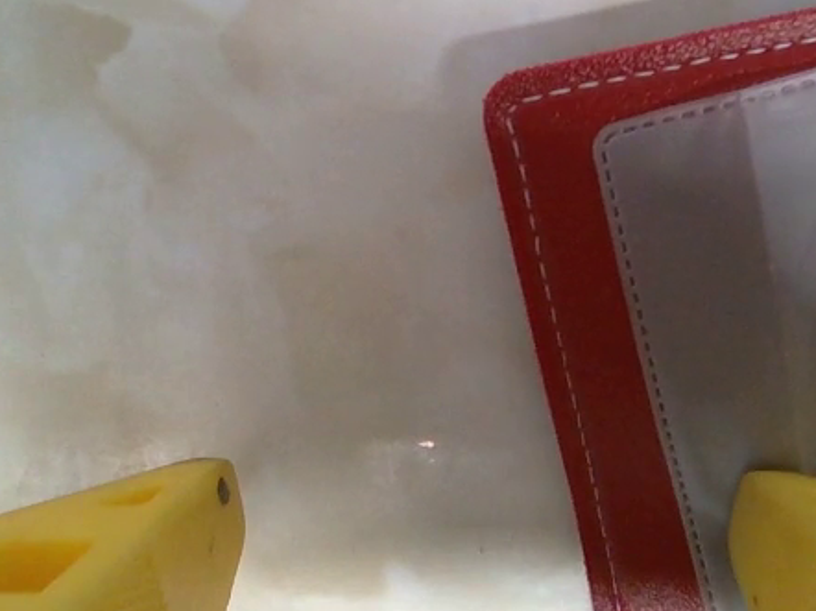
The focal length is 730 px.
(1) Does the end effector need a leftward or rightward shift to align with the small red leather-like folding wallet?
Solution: Right.
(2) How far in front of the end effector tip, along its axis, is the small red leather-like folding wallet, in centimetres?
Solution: ~0.8 cm.
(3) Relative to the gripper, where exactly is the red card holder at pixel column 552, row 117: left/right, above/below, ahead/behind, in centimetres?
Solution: 0.7 cm to the right, 4.7 cm up and 1.4 cm forward.
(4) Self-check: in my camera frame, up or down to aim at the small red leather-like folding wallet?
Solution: Up.
